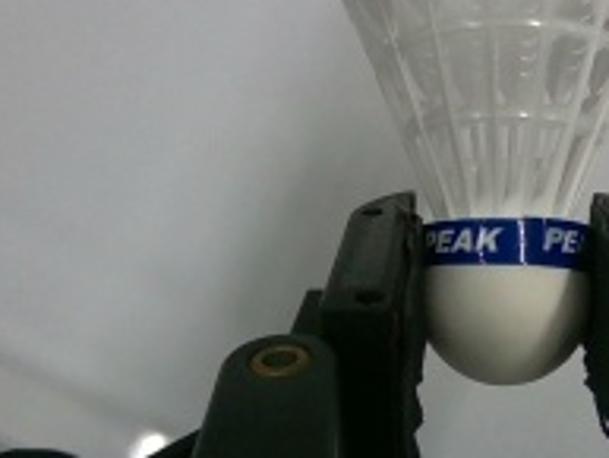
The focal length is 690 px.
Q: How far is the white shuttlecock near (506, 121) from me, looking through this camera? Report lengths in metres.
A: 0.081
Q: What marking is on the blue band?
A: The word "PEAK" in white letters
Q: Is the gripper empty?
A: No, it's holding something.
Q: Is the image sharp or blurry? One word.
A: Blurry
